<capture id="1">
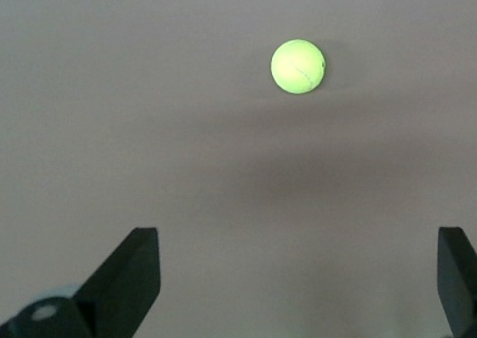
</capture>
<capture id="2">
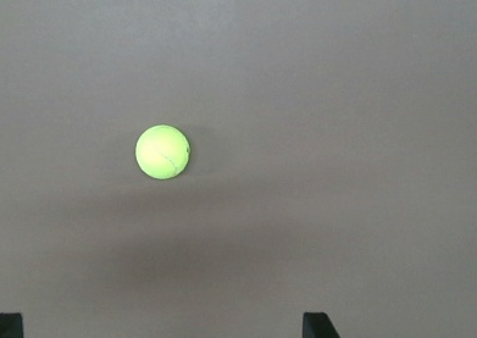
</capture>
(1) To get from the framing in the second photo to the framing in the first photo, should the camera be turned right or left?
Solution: left
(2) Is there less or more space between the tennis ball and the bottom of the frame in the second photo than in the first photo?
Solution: less
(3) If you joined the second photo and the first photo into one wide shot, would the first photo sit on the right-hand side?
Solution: no
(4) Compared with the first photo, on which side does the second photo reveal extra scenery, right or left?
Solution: right
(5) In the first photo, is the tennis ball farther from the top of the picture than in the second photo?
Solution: no
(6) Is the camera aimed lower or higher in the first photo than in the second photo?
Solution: lower
